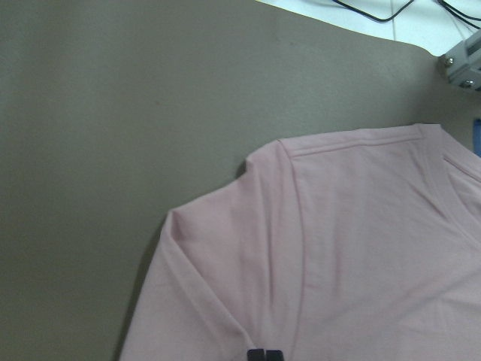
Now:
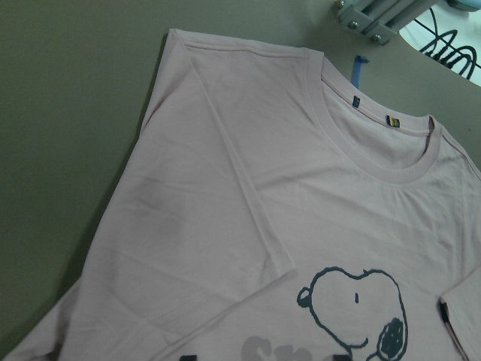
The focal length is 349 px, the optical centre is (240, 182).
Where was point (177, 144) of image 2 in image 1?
[303, 282]
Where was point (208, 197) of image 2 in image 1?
[347, 343]
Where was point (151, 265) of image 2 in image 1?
out of view
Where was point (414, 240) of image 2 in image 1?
out of view
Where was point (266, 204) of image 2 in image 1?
[411, 336]
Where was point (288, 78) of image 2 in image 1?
[408, 167]
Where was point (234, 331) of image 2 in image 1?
out of view
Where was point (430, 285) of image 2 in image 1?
out of view
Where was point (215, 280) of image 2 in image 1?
out of view
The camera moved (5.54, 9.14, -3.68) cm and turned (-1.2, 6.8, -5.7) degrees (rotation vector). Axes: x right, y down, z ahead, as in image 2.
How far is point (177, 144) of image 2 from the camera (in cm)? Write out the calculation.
Match in image 1: (303, 282)
Lens distortion: small
With the camera's turn undone = (303, 282) rotated by (1.2, -6.8, 5.7) degrees = (251, 277)
Disparity in y = 277 − 144 = 133 px
Pixels from centre = 277 − 182 = 95 px
Depth = (focal length × move down − pixels from centre × move ahead) / disparity = (349 × 9.14 − 95 × (-3.68)) / 133 = (3189.86 − (-349.6)) / 133 = 3539.46 / 133 = 26.6 cm
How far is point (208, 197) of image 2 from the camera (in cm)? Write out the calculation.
Match in image 1: (347, 343)
Lens distortion: small
With the camera's turn undone = (347, 343) rotated by (1.2, -6.8, 5.7) degrees = (287, 338)
Disparity in y = 338 − 197 = 141 px
Pixels from centre = 338 − 182 = 156 px
Depth = (focal length × move down − pixels from centre × move ahead) / disparity = (349 × 9.14 − 156 × (-3.68)) / 141 = (3189.86 − (-574.08)) / 141 = 3763.94 / 141 = 26.7 cm
